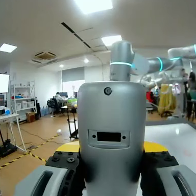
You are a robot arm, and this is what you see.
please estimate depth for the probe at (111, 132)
About 2.7 in from the camera.

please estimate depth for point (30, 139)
About 83.0 in from the camera.

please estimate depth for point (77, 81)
About 216.1 in from the camera.

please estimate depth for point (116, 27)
About 90.2 in from the camera.

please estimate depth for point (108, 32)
About 101.1 in from the camera.

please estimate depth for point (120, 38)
About 112.9 in from the camera.

